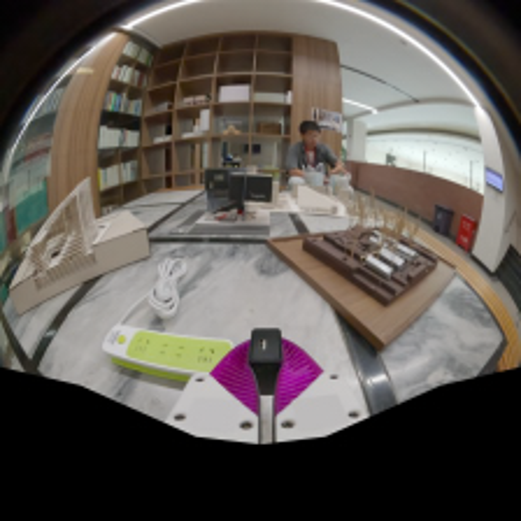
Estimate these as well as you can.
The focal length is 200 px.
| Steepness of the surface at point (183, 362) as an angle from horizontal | 1 degree |
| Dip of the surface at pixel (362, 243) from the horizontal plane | 2 degrees |
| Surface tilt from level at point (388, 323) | 0 degrees |
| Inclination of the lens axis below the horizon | 28 degrees |
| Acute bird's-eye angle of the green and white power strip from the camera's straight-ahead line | 88 degrees |
